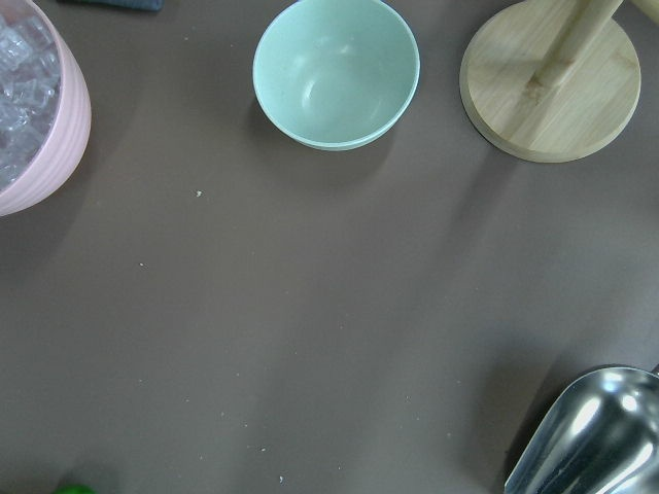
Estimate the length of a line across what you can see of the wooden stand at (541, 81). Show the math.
Physical size ~ 14.9 cm
Opposite edges: (460, 81), (639, 81)
Size in pixels = 639 - 460 = 179 px
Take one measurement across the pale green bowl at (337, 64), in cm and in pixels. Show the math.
Physical size ~ 13.3 cm
Opposite edges: (253, 75), (418, 75)
Size in pixels = 418 - 253 = 165 px
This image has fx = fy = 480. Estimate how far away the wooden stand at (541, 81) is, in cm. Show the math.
Depth = focal length * physical size / size in pixels = 480 * 14.9 / 179 = 40.0 cm
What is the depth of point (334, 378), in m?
0.400
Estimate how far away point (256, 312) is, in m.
0.415
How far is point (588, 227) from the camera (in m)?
0.399
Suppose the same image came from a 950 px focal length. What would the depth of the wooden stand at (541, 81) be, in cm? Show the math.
Depth = focal length * physical size / size in pixels = 950 * 14.9 / 179 = 79.1 cm
